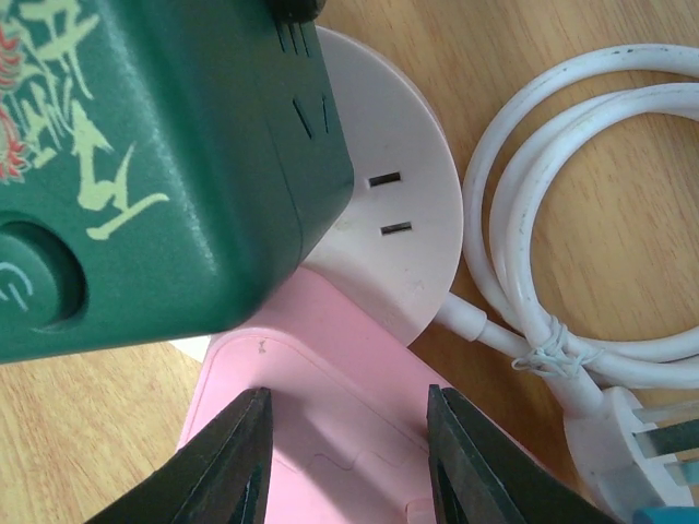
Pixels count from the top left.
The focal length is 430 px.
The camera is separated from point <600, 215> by 14 cm.
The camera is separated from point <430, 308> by 12 cm.
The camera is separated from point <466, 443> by 7 cm.
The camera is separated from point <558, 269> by 14 cm.
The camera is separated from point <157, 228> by 4 cm.
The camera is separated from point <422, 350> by 15 cm.
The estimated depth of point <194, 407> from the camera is 10 cm.
